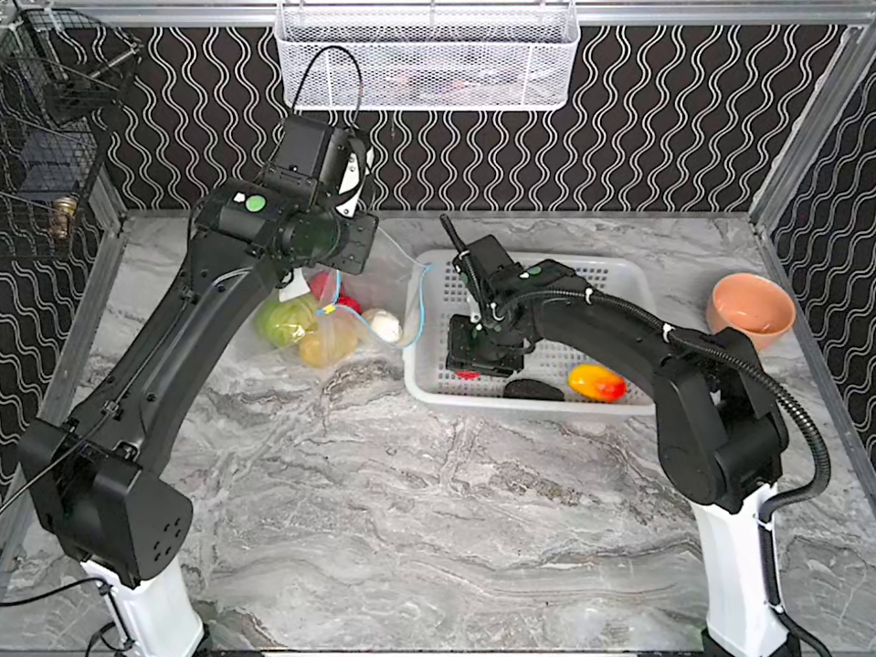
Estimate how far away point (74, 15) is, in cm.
93.5
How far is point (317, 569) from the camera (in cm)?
84.9
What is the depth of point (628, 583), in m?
0.842
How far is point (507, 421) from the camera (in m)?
0.975
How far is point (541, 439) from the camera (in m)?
0.962
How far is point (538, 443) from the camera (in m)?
0.959
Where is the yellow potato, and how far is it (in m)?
(333, 330), 0.786 m
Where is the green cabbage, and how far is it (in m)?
(279, 323), 0.996 m
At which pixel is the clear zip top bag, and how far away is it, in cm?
(352, 311), 81.6 cm
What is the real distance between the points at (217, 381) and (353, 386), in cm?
20.1
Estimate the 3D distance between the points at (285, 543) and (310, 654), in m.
0.134
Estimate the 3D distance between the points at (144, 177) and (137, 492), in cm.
88.4
